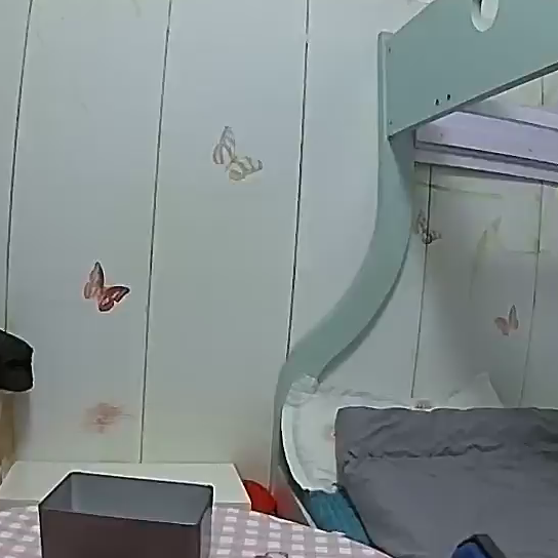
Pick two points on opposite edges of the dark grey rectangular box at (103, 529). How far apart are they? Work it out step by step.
Physical span ≈ 14.6 cm
Endpoints: (39, 523), (208, 541)
Apparent span = √((208 - 39)² + (541 - 523)²) = 170 px
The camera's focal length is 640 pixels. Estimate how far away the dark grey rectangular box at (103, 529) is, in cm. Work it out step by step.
Distance = focal length × physical span / apparent span = 640 × 14.6 / 170 = 55.0 cm
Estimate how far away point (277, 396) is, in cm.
178.4
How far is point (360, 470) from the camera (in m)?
1.384
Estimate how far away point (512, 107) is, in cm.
127.5
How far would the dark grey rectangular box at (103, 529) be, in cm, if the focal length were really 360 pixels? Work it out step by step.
Distance = focal length × physical span / apparent span = 360 × 14.6 / 170 = 30.9 cm
